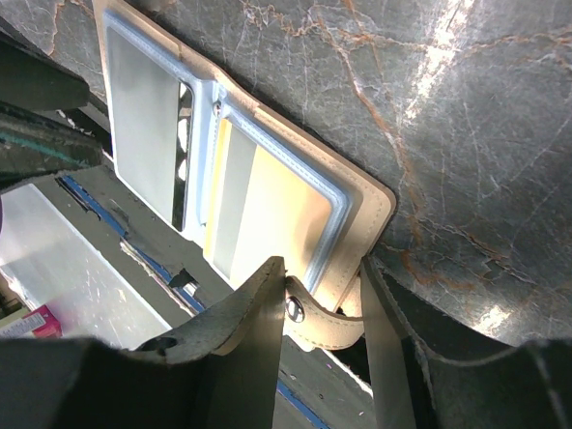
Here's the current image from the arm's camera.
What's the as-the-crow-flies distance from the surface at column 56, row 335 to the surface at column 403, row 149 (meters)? 0.668 meters.
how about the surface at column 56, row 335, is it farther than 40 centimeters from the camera Yes.
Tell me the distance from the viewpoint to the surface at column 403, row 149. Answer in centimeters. 11.9 centimeters.
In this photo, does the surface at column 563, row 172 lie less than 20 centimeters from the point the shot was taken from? Yes.
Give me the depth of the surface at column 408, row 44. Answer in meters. 0.105 meters.
